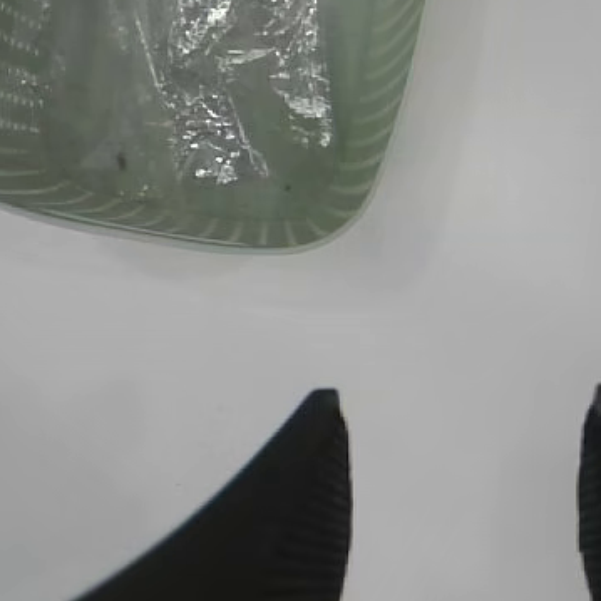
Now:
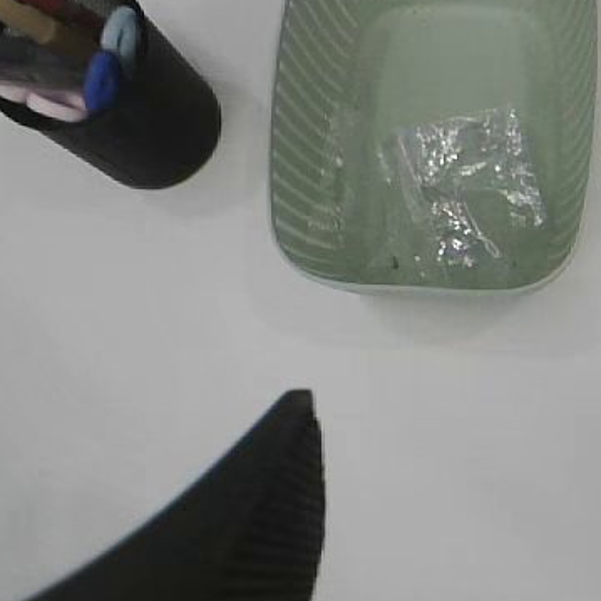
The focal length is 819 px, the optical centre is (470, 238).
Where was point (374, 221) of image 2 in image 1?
[96, 102]
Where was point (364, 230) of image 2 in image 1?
[79, 112]
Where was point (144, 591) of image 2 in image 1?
on the gripper
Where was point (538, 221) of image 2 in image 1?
[325, 140]
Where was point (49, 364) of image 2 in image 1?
out of view
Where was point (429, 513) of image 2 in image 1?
[129, 489]
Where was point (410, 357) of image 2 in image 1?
[129, 290]
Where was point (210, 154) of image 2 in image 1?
out of view
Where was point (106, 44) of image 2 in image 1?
out of view
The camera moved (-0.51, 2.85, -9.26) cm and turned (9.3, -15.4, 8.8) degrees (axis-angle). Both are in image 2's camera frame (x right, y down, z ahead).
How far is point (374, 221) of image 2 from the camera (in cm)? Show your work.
Match in image 1: (96, 102)
Lens distortion: small
With the camera's turn undone = (96, 102) rotated by (-9.3, 15.4, -8.8) degrees = (335, 279)
Shift in y = 279 − 221 = 58 px
Pixels from centre = 279 − 238 = 41 px
Depth = (focal length × move down − pixels from centre × move ahead) ÷ shift = (819 × 2.85 − 41 × (-9.26)) ÷ 58 = (2334.15 − (-379.66)) ÷ 58 = 2713.81 ÷ 58 = 46.8 cm
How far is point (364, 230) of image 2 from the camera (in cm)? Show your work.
Match in image 1: (79, 112)
Lens distortion: small
With the camera's turn undone = (79, 112) rotated by (-9.3, 15.4, -8.8) degrees = (322, 291)
Shift in y = 291 − 230 = 61 px
Pixels from centre = 291 − 238 = 53 px
Depth = (focal length × move down − pixels from centre × move ahead) ÷ shift = (819 × 2.85 − 53 × (-9.26)) ÷ 61 = (2334.15 − (-490.78)) ÷ 61 = 2824.93 ÷ 61 = 46.3 cm
